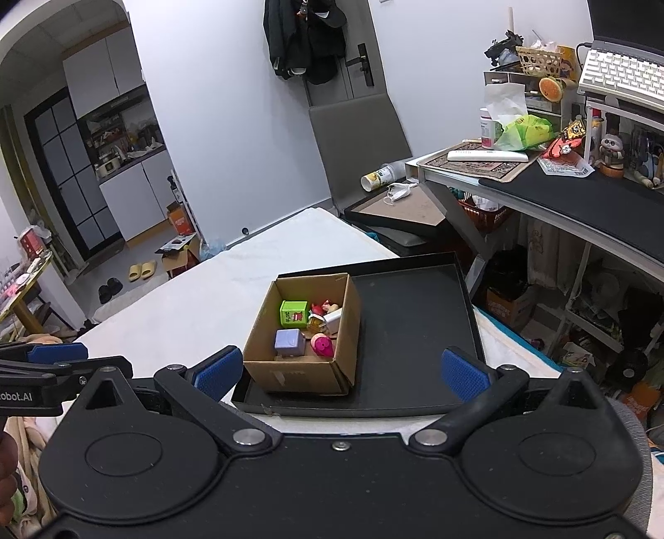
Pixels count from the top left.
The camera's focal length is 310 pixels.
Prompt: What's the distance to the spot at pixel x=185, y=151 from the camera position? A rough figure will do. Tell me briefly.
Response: Estimated at 1525 millimeters.

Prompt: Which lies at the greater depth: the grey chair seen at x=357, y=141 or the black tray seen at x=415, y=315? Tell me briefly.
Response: Probably the grey chair.

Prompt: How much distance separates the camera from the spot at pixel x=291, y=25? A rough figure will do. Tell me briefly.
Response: 1135 millimeters, roughly.

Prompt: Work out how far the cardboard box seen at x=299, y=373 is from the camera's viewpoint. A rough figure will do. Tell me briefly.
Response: Close to 435 millimeters.

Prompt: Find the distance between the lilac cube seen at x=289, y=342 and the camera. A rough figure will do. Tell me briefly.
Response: Roughly 525 millimeters.

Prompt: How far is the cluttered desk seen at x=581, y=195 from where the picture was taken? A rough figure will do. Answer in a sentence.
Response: The depth is 381 millimeters.

